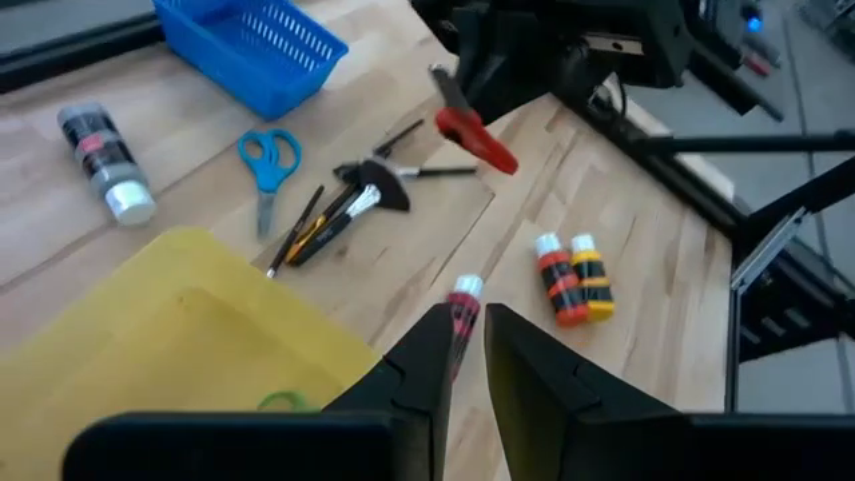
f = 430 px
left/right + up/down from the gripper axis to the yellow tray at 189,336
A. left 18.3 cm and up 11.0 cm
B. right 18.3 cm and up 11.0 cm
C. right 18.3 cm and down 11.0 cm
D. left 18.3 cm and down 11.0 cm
D.
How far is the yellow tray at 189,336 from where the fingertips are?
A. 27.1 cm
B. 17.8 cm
A.
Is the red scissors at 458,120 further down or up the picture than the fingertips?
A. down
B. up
B.
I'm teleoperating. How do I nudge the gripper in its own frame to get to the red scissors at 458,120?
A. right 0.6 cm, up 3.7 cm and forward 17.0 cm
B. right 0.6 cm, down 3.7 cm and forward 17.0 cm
A.
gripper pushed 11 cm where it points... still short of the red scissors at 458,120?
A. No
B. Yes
B.
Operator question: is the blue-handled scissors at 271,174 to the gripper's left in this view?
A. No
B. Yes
B.
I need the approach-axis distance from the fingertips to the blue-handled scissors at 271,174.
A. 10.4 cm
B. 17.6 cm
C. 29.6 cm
C.
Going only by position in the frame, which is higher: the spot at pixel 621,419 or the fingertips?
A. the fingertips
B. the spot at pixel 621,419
A.
